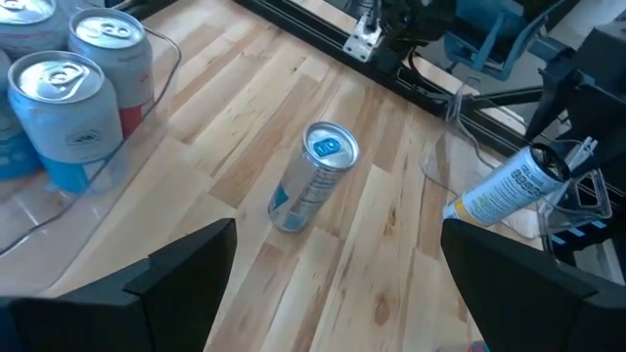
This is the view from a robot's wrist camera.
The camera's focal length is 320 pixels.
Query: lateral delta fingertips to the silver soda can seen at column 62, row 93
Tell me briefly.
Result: Looks like 189 mm to the left.
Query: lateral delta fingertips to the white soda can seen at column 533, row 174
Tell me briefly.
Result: Looks like 233 mm to the right.
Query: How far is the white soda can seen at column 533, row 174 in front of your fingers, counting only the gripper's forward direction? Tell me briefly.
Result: Estimated 236 mm.
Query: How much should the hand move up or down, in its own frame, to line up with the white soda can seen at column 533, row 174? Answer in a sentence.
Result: Move 60 mm down.
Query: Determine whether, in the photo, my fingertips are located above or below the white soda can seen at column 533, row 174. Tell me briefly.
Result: In the photo, the fingertips are below the white soda can seen at column 533, row 174.
